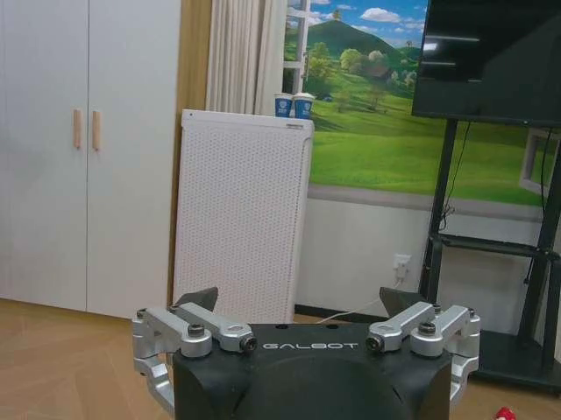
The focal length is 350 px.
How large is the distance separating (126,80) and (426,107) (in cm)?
131.6

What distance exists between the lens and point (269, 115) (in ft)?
5.80

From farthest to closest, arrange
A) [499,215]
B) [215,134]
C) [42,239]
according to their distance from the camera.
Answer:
[499,215], [42,239], [215,134]

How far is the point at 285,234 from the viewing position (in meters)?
1.48

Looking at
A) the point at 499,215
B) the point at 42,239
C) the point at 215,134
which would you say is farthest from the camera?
the point at 499,215

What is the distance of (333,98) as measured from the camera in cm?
182.9

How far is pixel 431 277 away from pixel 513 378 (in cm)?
51.5

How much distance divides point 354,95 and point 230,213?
0.92 metres

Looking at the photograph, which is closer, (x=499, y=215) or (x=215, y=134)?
(x=215, y=134)

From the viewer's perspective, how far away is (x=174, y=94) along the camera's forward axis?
56.86 inches

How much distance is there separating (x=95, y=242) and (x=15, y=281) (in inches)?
19.53

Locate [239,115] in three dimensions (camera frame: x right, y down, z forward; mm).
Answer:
(-169, -409, 1423)

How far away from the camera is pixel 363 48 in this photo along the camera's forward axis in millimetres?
1773

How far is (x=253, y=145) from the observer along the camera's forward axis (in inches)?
56.76

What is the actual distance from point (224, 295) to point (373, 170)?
100.8cm

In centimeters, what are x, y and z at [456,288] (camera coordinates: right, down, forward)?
(96.4, 40.9, 188.6)

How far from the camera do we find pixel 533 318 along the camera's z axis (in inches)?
67.09

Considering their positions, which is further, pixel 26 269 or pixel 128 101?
pixel 26 269

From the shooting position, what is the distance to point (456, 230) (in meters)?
1.84

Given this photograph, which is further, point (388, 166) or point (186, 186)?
point (388, 166)

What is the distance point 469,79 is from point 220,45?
3.888 feet

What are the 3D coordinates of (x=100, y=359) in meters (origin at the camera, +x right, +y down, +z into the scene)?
(-0.751, 0.606, 1.428)

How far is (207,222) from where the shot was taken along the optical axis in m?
1.52
